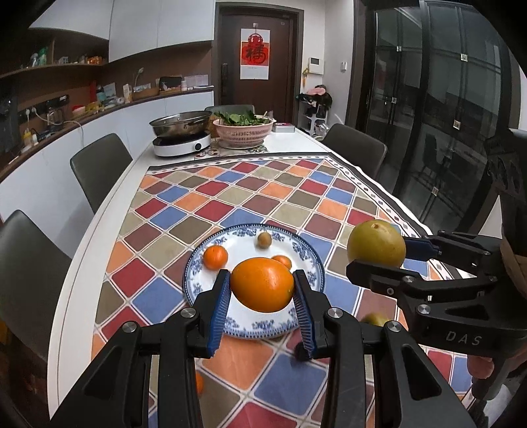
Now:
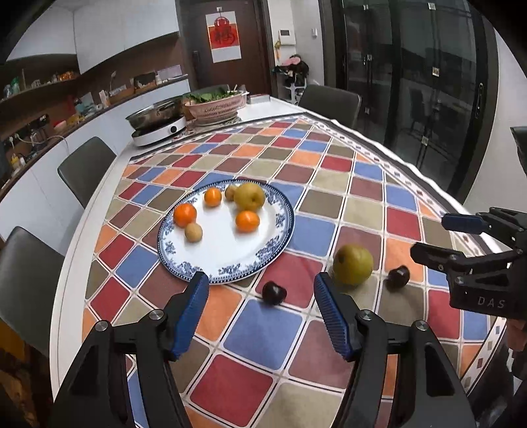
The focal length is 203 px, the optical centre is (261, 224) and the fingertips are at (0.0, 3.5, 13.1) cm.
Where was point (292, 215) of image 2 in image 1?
[323, 275]
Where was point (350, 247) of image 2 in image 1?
[376, 316]
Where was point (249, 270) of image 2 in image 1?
[282, 328]
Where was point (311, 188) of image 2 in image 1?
[338, 245]
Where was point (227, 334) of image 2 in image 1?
[258, 384]
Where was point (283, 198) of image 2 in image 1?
[314, 255]
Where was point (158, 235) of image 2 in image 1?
[185, 274]
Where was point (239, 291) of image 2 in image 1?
[271, 345]
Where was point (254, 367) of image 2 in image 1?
[281, 413]
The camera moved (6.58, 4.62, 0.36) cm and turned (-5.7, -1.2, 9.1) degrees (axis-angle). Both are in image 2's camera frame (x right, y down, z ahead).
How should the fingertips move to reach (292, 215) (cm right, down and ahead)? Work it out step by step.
Same point in image 1: (323, 275)
Lens distortion: too large to triangulate
Estimated depth ≈ 29.5 cm
Right of the camera = (x - centre x) × depth / focal length = (292 - 261) × 29.5 / 203 = 4.5 cm
Down from the camera = (y - centre y) × depth / focal length = (215 - 224) × 29.5 / 203 = -1.3 cm
Offset = (right, down, depth) - fingertips = (4.5, -1.3, 29.5) - (0.0, 3.5, 13.1) = (4.5, -4.8, 16.4) cm
Between the fingers? no
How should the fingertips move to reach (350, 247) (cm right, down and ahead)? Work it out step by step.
Same point in image 1: (376, 316)
Lens distortion: too large to triangulate
Estimated depth ≈ 21.0 cm
Right of the camera ≈ 10.0 cm
Down from the camera ≈ 2.6 cm
Offset = (right, down, depth) - fingertips = (10.0, 2.6, 21.0) - (0.0, 3.5, 13.1) = (10.0, -0.9, 7.9) cm
Between the fingers? no
